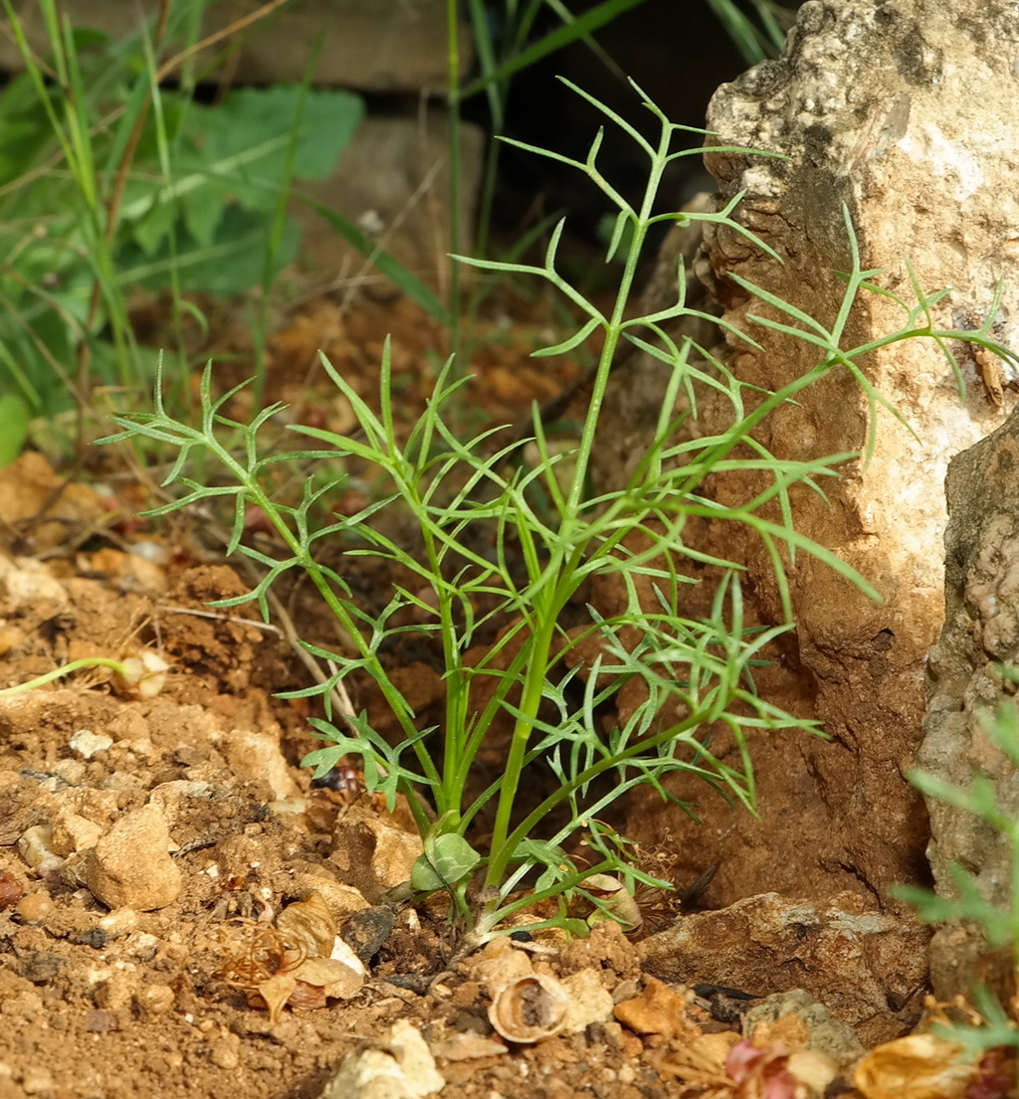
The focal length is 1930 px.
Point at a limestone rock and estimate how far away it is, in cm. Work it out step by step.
Position in the image: (801, 955)
Edge pixels: (648, 938), (924, 971)
Span in the image = √((924 − 648)² + (971 − 938)²) = 278 px
Real span ≈ 5.9 cm
Depth = focal length × real span ÷ span in the image = 1930 × 5.9 ÷ 278 = 41.0 cm
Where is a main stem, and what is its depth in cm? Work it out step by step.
Position in the image: (567, 539)
Edge pixels: (491, 885), (666, 126)
Span in the image = √((666 − 491)² + (885 − 126)²) = 779 px
Real span ≈ 15.7 cm
Depth = focal length × real span ÷ span in the image = 1930 × 15.7 ÷ 779 = 38.9 cm
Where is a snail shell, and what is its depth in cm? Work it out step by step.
Position in the image: (529, 1007)
Edge pixels: (492, 1023), (568, 994)
Span in the image = √((568 − 492)² + (1023 − 994)²) = 81 px
Real span ≈ 1.6 cm
Depth = focal length × real span ÷ span in the image = 1930 × 1.6 ÷ 81 = 38.1 cm
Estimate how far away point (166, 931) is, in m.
0.400
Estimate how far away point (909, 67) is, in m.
0.432
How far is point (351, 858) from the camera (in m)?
0.429
